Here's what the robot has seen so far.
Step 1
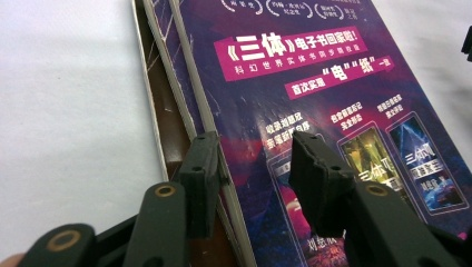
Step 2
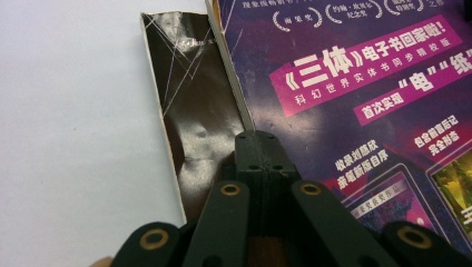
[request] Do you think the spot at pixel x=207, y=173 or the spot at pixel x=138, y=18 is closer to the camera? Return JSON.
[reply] {"estimate": "spot at pixel x=207, y=173"}
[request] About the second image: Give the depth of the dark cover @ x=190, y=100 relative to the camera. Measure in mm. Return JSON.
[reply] {"estimate_mm": 122}
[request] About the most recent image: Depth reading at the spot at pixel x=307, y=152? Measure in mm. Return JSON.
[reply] {"estimate_mm": 99}
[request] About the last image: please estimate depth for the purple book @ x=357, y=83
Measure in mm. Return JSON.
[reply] {"estimate_mm": 119}
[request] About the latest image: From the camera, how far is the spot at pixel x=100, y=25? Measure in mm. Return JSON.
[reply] {"estimate_mm": 137}
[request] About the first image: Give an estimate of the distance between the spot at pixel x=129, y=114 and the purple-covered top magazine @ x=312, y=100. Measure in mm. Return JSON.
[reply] {"estimate_mm": 98}
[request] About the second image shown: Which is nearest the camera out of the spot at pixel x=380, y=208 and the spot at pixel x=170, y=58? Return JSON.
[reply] {"estimate": "spot at pixel x=380, y=208"}
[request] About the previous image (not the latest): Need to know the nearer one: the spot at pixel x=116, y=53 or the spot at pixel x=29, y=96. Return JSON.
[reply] {"estimate": "spot at pixel x=29, y=96"}
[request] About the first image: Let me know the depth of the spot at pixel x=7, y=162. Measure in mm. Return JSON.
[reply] {"estimate_mm": 96}
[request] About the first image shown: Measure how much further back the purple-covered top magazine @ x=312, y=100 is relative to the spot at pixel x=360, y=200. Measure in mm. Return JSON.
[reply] {"estimate_mm": 71}
